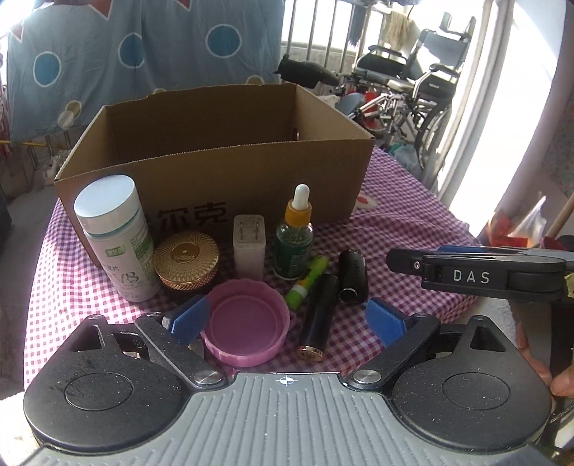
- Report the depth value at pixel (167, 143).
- About 361 millimeters from the camera.
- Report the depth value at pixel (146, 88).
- About 1165 millimeters from the camera.
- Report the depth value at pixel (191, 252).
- About 204 millimeters from the camera.
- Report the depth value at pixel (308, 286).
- About 231 millimeters from the camera.
